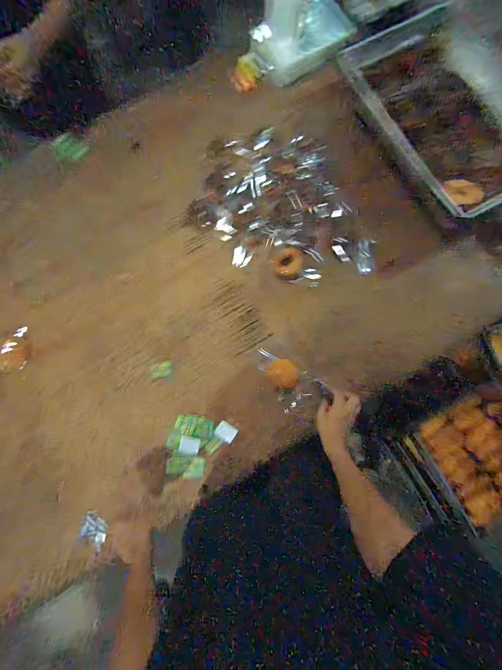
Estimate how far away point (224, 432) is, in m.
0.795
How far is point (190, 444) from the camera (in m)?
0.779
